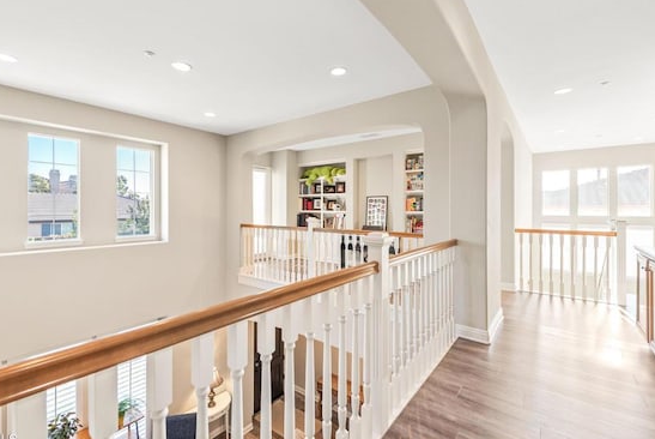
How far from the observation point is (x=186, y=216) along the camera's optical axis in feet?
16.5

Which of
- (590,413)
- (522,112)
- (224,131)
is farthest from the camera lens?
(224,131)

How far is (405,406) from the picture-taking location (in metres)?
2.09

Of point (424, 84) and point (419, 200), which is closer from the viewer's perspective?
point (424, 84)

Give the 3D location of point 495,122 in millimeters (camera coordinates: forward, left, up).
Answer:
(3291, -1717, 1000)

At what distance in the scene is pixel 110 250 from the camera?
13.5ft

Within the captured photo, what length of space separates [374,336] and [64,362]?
147 centimetres

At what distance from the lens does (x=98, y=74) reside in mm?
3007

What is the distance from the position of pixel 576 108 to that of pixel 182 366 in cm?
639

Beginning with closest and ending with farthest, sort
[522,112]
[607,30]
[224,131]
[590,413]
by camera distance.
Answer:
[590,413], [607,30], [522,112], [224,131]

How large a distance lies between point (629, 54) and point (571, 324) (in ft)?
8.56

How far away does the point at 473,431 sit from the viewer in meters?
1.88

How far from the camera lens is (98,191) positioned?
13.5 ft

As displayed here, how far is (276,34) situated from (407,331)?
238 centimetres

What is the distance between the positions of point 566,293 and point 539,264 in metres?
0.59

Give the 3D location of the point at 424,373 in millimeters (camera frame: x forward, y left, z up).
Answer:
(2434, -713, -1137)

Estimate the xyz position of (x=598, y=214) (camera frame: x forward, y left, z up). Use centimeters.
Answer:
(675, -555, 13)

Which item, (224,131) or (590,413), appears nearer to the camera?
(590,413)

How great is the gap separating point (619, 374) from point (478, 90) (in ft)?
7.90

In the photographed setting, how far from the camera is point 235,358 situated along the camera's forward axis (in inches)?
39.9

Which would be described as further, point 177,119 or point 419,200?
point 419,200

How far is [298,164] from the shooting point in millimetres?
7373

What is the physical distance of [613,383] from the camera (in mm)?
2358
